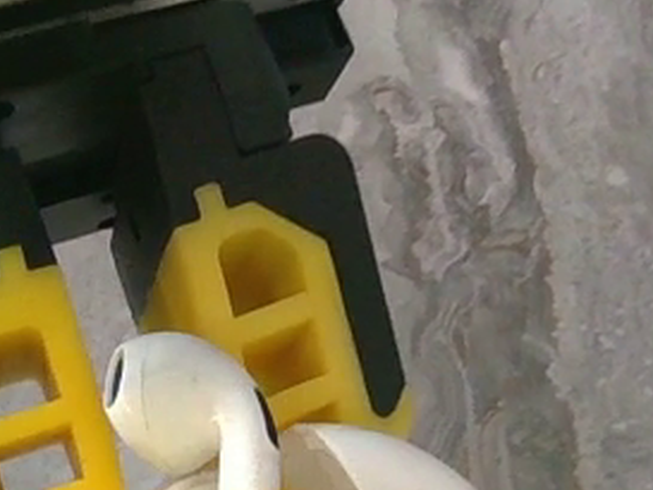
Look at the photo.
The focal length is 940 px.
If I'm looking through this camera, how far away is pixel [13, 350]?
Roughly 11 cm.
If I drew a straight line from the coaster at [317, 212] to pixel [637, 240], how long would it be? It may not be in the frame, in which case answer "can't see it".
can't see it
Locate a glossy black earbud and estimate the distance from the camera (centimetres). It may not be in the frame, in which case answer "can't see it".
can't see it
Find the depth of the earbud. It may not be in the frame, in which case answer "can't see it".
Roughly 10 cm.
